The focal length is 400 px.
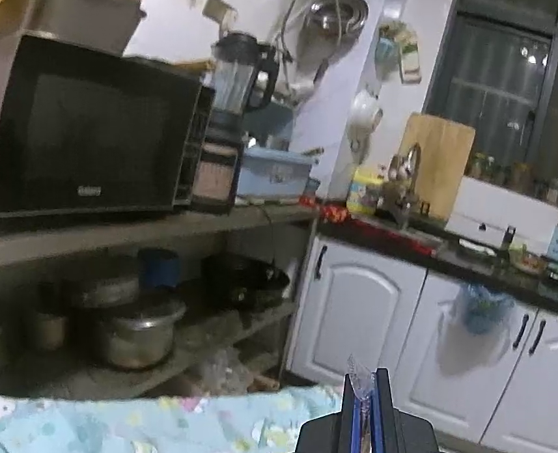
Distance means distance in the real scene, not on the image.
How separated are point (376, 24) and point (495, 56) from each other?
27.73 inches

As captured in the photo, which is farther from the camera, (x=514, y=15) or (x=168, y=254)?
(x=514, y=15)

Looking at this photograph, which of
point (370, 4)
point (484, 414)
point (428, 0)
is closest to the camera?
point (484, 414)

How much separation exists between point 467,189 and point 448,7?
955 mm

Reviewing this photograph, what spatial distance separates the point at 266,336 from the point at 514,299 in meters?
0.923

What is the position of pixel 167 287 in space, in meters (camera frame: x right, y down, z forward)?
(-0.286, 0.143, 0.983)

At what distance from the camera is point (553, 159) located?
1574mm

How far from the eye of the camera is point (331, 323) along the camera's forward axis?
1446 mm

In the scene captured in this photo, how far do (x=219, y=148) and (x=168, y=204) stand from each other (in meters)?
0.210

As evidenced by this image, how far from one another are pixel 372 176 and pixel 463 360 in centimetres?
94.2

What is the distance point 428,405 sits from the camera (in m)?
1.290

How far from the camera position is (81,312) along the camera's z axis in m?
0.816

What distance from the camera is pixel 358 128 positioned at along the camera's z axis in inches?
67.54

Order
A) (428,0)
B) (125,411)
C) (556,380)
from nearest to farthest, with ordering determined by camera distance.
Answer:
1. (125,411)
2. (556,380)
3. (428,0)

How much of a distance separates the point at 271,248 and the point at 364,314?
42.6 cm

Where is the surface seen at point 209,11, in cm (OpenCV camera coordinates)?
(-25.2, -69.7, 115.8)

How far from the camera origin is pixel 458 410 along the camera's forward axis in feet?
4.052

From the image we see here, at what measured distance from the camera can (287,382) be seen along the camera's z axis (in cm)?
150.8

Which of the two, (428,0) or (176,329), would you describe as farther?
(428,0)

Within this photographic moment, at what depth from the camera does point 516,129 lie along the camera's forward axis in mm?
1699

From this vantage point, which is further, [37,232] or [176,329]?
[176,329]

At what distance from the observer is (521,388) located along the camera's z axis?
43.97 inches

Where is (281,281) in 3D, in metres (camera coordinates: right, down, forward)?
(0.008, 0.189, 1.388)
